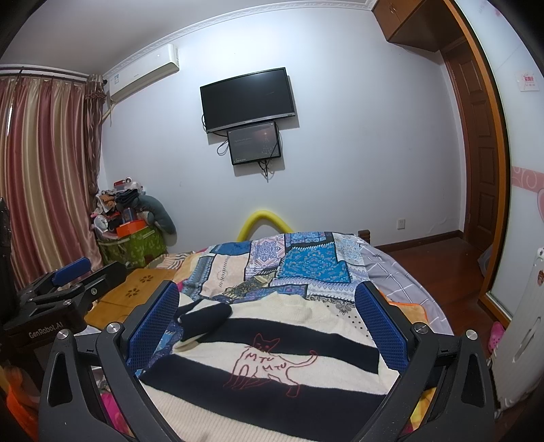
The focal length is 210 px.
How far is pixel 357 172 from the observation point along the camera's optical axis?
5.195 ft

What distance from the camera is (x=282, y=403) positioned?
0.206 meters

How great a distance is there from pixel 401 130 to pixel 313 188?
1000 mm

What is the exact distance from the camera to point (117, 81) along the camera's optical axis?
1.375 metres

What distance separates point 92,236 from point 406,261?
2867mm

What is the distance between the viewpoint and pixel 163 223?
1779 millimetres

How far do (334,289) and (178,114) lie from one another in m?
1.843

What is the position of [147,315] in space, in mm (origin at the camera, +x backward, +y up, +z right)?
(-79, -41, -54)

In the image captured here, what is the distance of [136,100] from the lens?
1.570m

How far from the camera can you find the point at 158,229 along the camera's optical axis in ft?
6.006

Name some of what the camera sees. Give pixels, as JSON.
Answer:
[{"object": "curtain", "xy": [44, 176]}]

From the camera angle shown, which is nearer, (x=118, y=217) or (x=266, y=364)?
(x=266, y=364)

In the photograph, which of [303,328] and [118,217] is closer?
[303,328]

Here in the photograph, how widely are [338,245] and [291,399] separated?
0.707 metres

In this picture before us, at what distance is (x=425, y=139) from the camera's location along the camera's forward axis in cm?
140.2

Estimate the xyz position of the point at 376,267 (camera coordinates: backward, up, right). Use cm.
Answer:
(-69.2, -15.6, 41.2)

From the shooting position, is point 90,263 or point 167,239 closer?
point 90,263

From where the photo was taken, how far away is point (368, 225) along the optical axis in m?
1.704
